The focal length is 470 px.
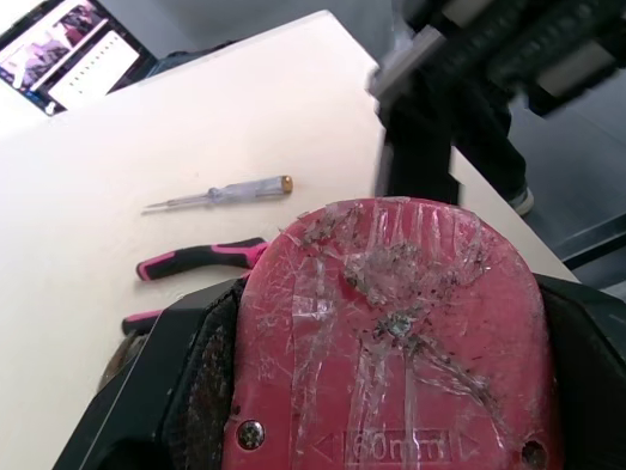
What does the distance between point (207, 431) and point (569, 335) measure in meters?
0.060

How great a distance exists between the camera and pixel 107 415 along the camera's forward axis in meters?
0.063

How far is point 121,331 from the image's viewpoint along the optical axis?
0.310 meters

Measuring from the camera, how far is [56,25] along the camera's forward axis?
2.694 feet

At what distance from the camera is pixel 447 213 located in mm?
91

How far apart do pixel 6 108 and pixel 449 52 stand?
33.09 inches

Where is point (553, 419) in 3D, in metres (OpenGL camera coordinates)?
(0.039, -0.030, -0.074)

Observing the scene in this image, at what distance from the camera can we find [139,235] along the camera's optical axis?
0.371 metres

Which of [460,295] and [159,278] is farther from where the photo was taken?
[159,278]

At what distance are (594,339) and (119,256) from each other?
34.7cm

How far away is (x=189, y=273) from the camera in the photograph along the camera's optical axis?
1.073ft

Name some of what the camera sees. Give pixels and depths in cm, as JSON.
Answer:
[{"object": "screwdriver", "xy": [224, 194], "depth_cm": 36.2}, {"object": "red tape measure", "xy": [384, 349], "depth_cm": 7.9}]

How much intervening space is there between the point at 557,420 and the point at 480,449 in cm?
1.5

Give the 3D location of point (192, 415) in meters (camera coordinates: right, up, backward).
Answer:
(-0.017, -0.025, -0.067)

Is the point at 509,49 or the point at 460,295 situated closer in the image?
the point at 460,295

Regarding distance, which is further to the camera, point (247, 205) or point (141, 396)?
point (247, 205)

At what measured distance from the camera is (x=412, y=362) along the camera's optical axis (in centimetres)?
7.7

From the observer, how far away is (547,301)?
0.084 metres
